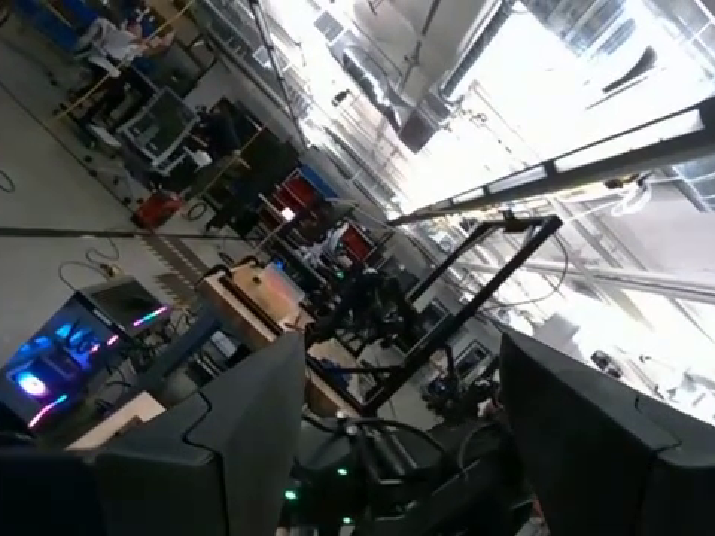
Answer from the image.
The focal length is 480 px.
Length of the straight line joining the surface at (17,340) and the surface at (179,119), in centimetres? About 324 cm
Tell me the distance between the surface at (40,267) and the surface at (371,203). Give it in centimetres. About 333 cm
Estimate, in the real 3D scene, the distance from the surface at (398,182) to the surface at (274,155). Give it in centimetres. About 132 cm
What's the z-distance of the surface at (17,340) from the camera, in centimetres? About 199 cm
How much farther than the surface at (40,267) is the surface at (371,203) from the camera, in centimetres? About 268 cm
